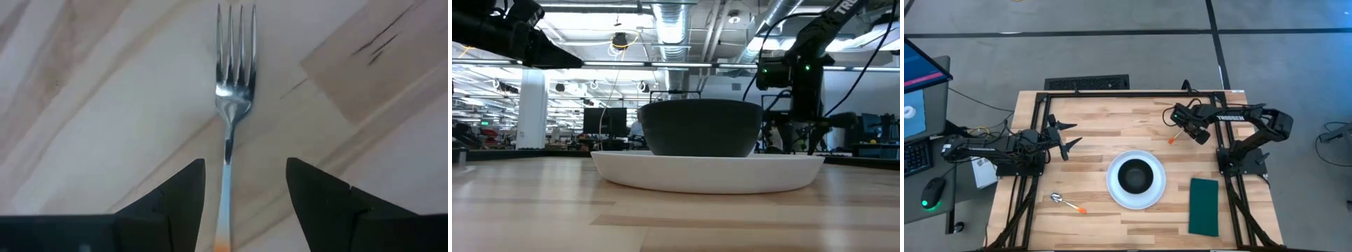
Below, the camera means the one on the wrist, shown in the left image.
How far in front of the end effector tip, along its axis, is the metal fork near column 231, row 105?
Answer:
about 0.031 m
The metal fork near column 231, row 105 sideways from the fingers: how far?
Answer:
left: 0.006 m
